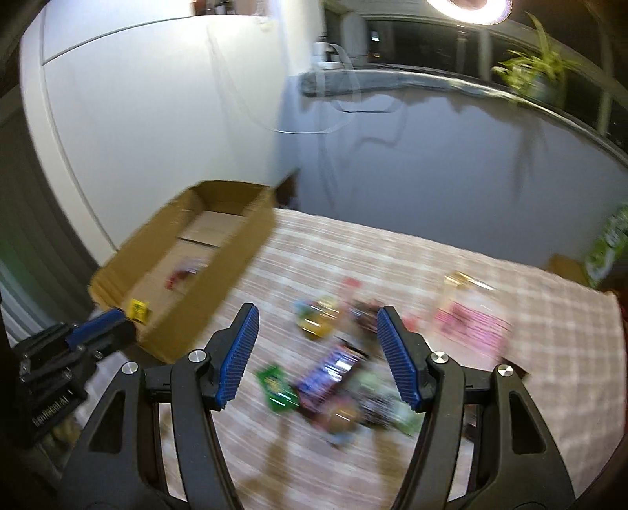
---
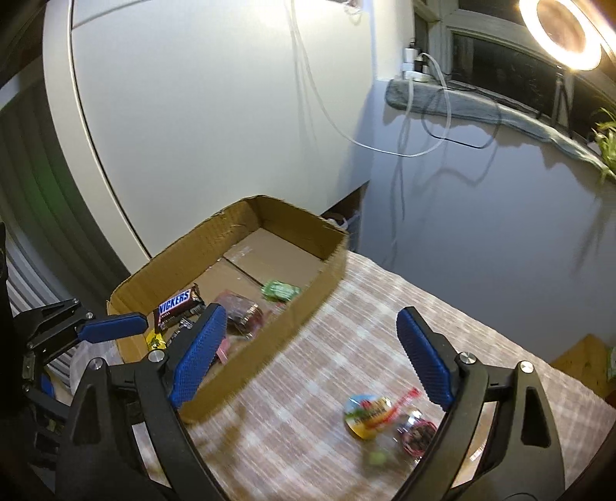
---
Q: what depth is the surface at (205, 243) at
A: Approximately 29.9 centimeters.
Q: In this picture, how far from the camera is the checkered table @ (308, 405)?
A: Its depth is about 18.0 centimeters.
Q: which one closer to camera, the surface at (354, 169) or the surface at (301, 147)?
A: Pretty sure it's the surface at (301, 147).
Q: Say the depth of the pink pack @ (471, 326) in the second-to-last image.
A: About 17.2 centimeters.
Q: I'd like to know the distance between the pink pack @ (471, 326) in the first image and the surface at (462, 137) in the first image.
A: The distance is about 54.9 centimeters.
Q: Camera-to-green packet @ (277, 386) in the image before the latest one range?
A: I'd estimate 18.6 centimeters.
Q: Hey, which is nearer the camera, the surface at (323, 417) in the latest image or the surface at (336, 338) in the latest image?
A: The surface at (323, 417) in the latest image is closer.
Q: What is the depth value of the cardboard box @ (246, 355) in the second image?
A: I'd estimate 17.3 centimeters.
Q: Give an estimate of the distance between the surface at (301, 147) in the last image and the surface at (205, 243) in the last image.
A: They're about 27.3 centimeters apart.
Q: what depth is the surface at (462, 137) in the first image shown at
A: The camera is 50.3 centimeters from the surface at (462, 137) in the first image shown.
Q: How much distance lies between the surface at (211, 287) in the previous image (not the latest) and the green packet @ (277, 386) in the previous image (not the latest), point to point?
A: I'd say 12.1 centimeters.
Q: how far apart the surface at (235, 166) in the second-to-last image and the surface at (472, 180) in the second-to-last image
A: It comes to 63.6 centimeters.
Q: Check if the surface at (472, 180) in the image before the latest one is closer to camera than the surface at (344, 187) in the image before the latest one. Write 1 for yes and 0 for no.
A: 1
